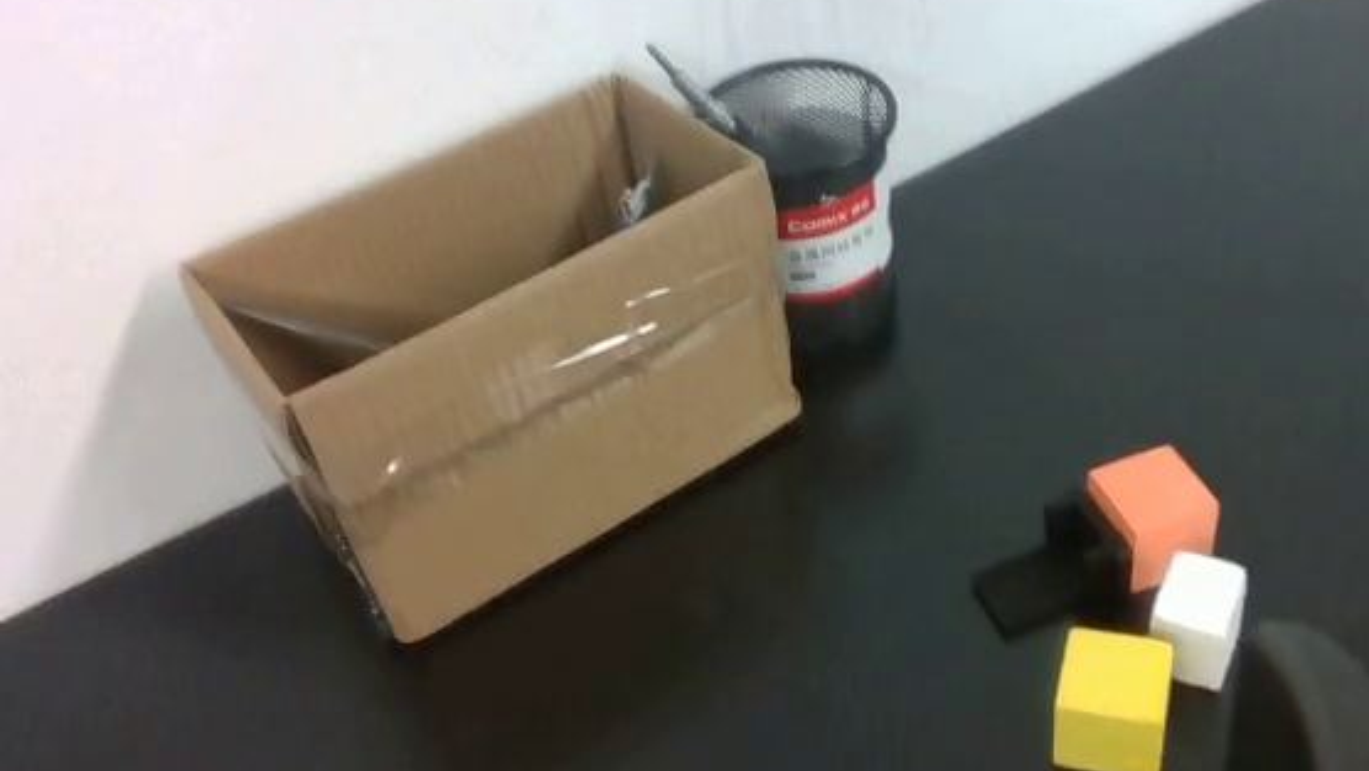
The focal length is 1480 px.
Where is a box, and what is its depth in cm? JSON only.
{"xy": [493, 383], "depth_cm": 58.5}
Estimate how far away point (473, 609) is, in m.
0.64
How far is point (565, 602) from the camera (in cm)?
63.2
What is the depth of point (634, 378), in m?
0.62
